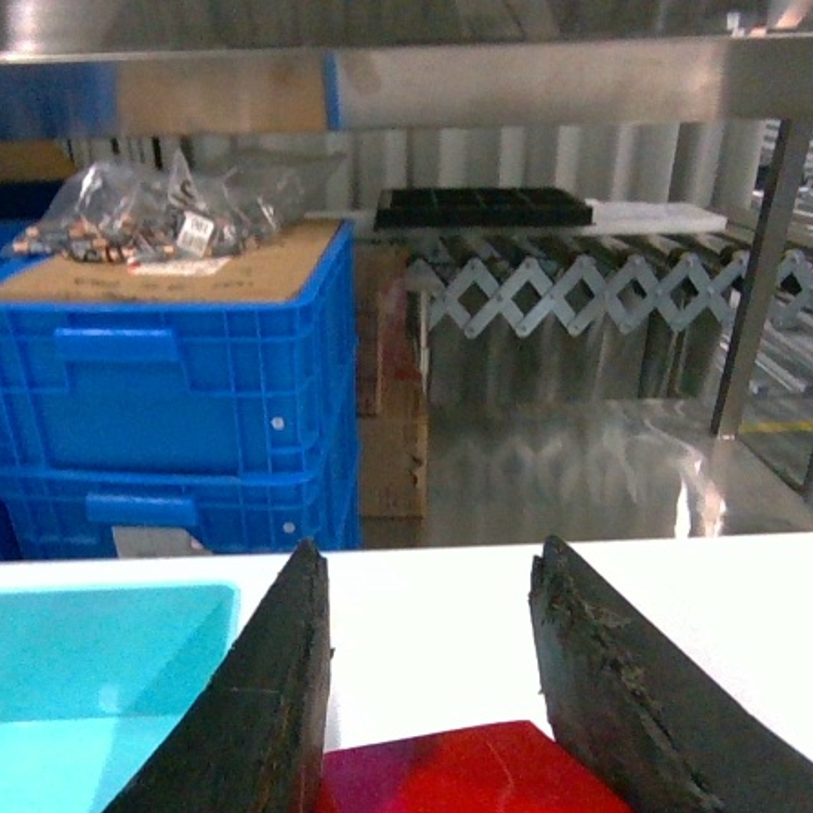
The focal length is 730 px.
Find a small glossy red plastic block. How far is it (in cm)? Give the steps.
Position in the image: (471, 802)
Opposite edges: (319, 797), (618, 797)
Apparent size = 618 - 319 = 299 px
True size: about 3.1 cm
Depth = focal length * true size / apparent size = 730 * 3.1 / 299 = 7.6 cm
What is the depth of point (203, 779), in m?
0.064
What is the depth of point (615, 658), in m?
0.075
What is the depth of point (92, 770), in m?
0.428
